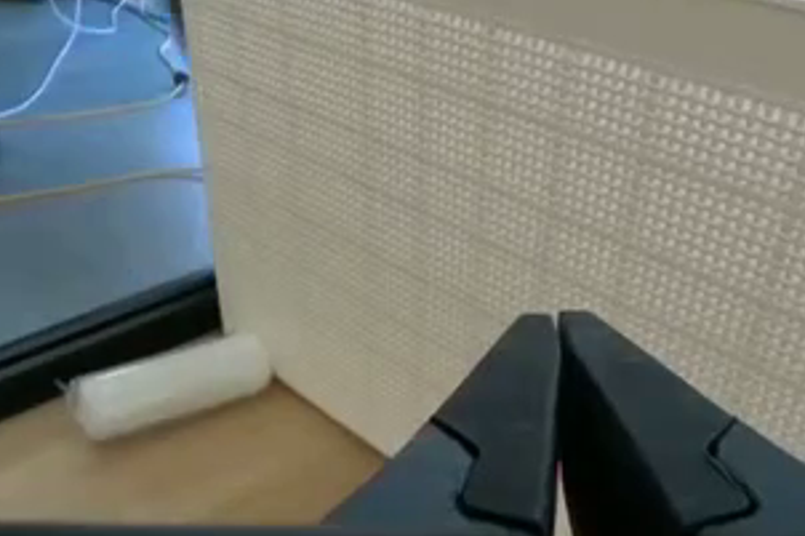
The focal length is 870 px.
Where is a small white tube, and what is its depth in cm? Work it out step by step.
Position in the image: (169, 385)
Edges: (71, 415), (266, 358)
Span in pixels = sqrt((266 - 71)^2 + (415 - 358)^2) = 203 px
True span ≈ 7.8 cm
Distance = focal length * true span / span in pixels = 870 * 7.8 / 203 = 33.4 cm
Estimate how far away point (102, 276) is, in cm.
205.6
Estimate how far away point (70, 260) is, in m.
2.103
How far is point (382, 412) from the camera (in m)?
0.327
